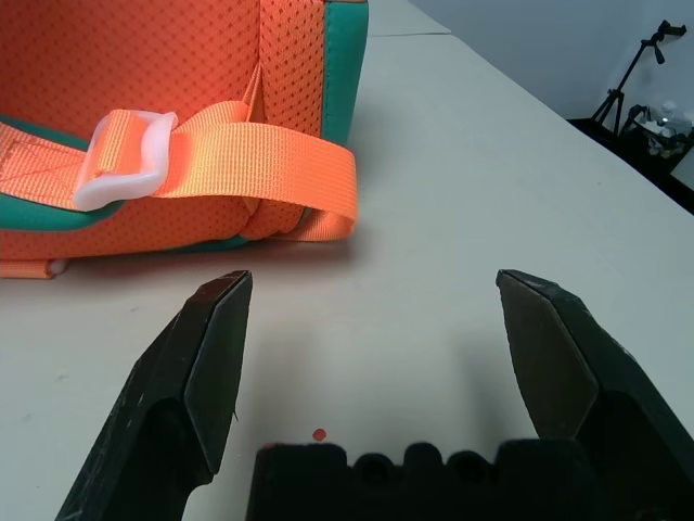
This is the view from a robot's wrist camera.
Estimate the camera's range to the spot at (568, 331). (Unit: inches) 3.6 inches.
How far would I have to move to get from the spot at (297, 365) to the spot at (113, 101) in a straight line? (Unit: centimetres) 12.8 centimetres.
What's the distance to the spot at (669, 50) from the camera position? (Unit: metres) 1.874 metres.
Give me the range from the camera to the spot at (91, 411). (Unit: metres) 0.148 metres.
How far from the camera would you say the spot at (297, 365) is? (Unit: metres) 0.170 metres.
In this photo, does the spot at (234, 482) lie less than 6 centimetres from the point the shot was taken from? No.
